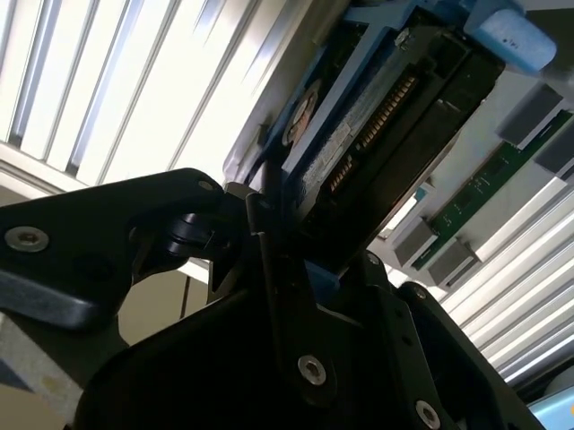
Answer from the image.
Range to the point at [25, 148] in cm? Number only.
25.1
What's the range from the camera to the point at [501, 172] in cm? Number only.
23.2
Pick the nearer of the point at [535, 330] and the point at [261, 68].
point at [261, 68]
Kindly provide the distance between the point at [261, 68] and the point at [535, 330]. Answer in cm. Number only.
34.7
